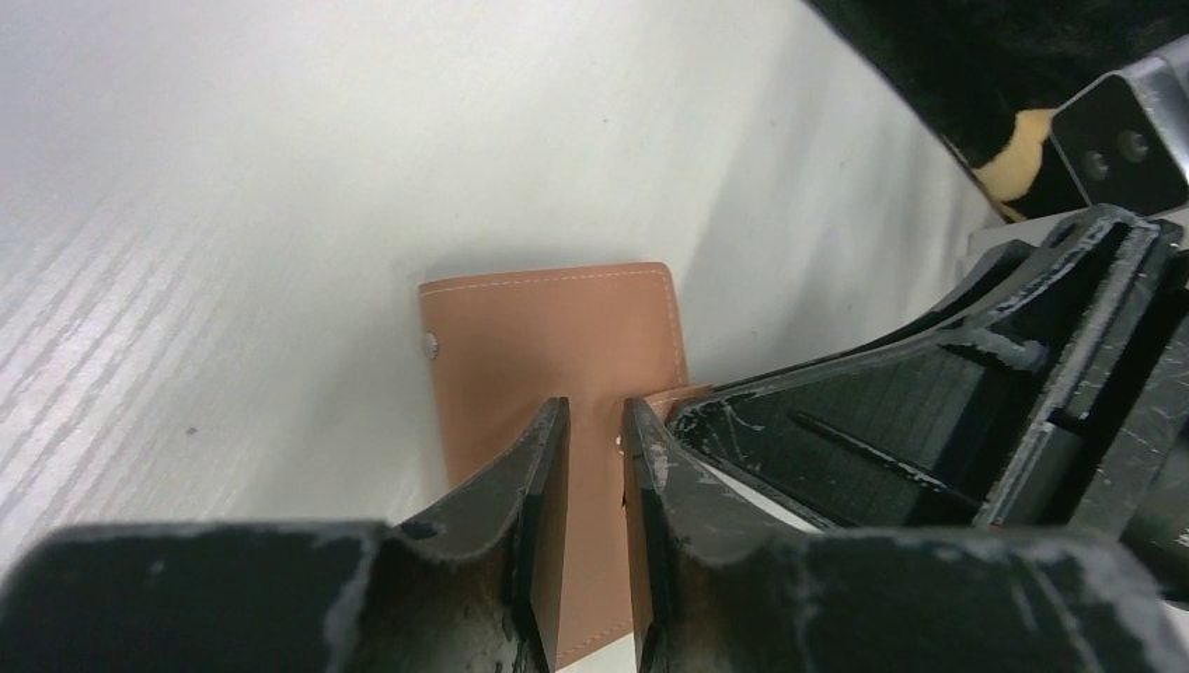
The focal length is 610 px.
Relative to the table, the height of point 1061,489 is 0.099m.
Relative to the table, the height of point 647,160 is 0.000m.
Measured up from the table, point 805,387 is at 0.052m.
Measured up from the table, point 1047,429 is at 0.098m.
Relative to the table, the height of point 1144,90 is 0.108m.
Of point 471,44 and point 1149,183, point 471,44 is lower.
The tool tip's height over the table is 0.034m.
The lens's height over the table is 0.162m.
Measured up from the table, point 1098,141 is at 0.094m.
